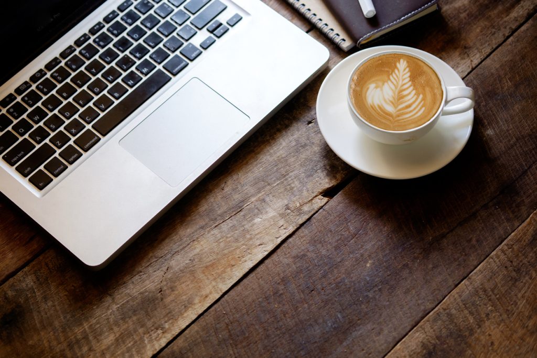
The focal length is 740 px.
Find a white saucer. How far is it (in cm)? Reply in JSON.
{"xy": [379, 152], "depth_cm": 72.3}
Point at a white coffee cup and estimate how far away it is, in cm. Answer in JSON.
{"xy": [422, 128], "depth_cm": 68.0}
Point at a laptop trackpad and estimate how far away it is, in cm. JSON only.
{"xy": [184, 131], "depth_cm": 73.6}
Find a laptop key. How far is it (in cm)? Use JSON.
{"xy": [131, 102], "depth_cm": 73.9}
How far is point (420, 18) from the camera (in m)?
0.788
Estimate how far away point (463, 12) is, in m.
0.797
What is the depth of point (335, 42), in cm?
78.8
